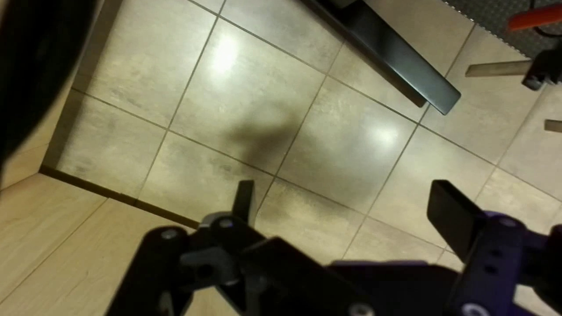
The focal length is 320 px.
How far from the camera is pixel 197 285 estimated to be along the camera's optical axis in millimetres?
115

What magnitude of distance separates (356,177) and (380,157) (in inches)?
4.10

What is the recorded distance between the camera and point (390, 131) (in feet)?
3.443

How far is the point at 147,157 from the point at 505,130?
1181 mm

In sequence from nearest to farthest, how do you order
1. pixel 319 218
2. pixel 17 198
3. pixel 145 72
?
pixel 17 198 < pixel 145 72 < pixel 319 218

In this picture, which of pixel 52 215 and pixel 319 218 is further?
pixel 319 218

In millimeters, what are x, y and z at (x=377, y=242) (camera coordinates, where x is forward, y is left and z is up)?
(1146, -338, -298)

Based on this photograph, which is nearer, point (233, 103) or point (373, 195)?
point (233, 103)

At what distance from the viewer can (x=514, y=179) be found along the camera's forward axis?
1.166 meters

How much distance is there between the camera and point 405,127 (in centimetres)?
105.5

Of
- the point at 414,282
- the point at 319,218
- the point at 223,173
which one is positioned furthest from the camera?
the point at 319,218

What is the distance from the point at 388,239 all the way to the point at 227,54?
827 millimetres

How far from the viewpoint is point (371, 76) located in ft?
3.267

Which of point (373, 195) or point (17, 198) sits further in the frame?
point (373, 195)

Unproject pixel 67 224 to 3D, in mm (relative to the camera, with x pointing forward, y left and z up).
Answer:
(685, 458, -141)

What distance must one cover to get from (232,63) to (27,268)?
0.663m

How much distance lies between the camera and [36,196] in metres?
0.725

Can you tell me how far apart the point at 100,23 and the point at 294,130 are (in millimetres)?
601

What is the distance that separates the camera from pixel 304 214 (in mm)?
1077

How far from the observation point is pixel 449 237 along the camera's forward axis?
0.462 feet

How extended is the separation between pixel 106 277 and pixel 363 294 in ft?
2.158

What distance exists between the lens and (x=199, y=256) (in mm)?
111

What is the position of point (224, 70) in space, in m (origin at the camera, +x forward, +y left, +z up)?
(0.926, 0.168, 0.255)
